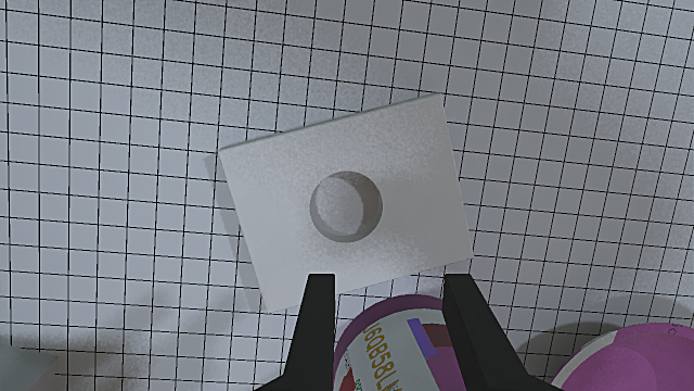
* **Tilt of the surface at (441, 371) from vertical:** 0 deg
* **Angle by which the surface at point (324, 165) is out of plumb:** 90 deg
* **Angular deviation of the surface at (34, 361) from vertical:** 0 deg
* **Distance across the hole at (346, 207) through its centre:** 2.8 cm
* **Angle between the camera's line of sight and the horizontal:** 77 deg
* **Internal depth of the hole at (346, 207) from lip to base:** 1.0 cm
